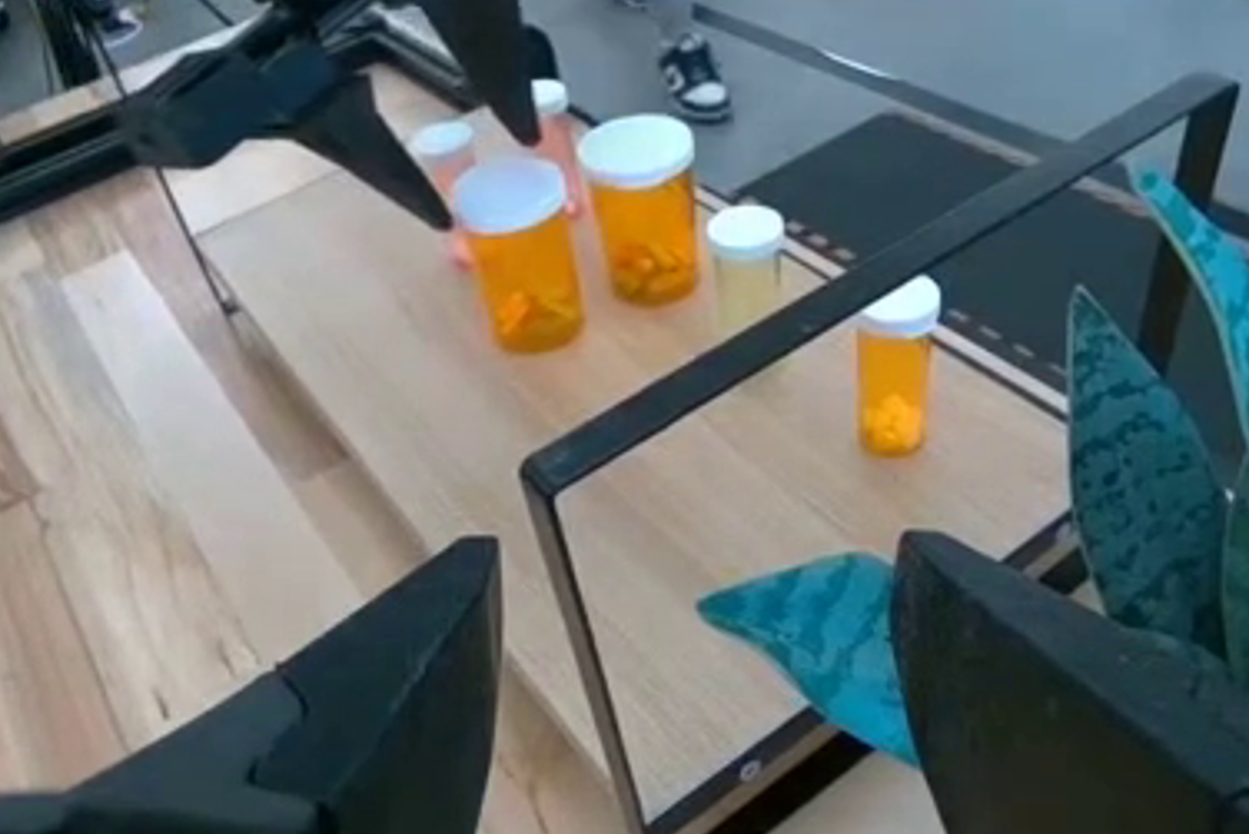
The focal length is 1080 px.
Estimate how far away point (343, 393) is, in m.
0.439
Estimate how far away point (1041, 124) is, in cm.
222.0
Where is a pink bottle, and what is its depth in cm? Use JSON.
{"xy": [450, 144], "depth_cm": 45.1}
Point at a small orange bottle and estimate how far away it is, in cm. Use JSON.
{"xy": [888, 373], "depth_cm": 35.1}
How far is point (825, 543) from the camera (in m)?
0.343
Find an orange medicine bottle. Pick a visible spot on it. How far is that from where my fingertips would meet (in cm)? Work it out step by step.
Where the fingertips would meet: pixel (707, 581), depth ≈ 10.9 cm
Orange medicine bottle: pixel (509, 191), depth ≈ 40.2 cm
Ahead = object depth − fingertip depth = 40.2 − 10.9 = 29.3 cm
Right of the fingertips ≈ -4.5 cm
Down from the fingertips ≈ -9.5 cm
Straight-line distance = √(ahead² + right² + down²) = √(29.3² + (-4.5)² + (-9.5)²) = 31.1 cm
